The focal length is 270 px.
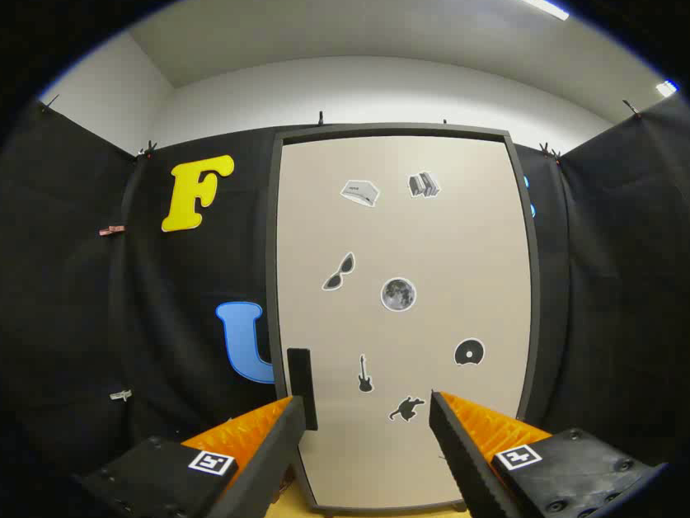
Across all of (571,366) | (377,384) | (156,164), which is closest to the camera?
(377,384)

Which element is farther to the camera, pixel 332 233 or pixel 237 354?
pixel 237 354

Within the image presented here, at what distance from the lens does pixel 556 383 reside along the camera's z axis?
2.189ft

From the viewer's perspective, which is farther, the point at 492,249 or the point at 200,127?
the point at 200,127

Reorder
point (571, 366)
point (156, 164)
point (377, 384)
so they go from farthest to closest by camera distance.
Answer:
point (156, 164) → point (571, 366) → point (377, 384)

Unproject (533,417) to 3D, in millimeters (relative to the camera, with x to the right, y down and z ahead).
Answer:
(727, 690, 672)

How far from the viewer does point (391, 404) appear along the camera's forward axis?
0.31 m

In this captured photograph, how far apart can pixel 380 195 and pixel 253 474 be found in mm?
346

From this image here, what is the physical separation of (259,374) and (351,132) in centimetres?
71.7

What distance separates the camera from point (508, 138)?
32.9 centimetres

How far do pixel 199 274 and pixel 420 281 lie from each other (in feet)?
2.33

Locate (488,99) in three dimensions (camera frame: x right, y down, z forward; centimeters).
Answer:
(61.0, -84.7, 87.6)

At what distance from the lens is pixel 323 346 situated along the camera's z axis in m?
0.33

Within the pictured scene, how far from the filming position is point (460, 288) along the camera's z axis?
1.040 ft

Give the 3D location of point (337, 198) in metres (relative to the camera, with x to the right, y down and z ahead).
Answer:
(-0.011, -0.093, 0.351)

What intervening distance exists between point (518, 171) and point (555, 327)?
0.75 metres

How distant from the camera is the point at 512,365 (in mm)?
289

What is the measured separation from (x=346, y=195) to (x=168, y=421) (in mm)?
1007

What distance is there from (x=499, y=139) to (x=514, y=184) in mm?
91

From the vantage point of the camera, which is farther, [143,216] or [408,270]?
[143,216]

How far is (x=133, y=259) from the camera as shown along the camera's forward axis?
0.74 m

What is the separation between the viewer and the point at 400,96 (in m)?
0.89

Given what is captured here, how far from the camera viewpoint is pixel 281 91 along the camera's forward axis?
0.92m
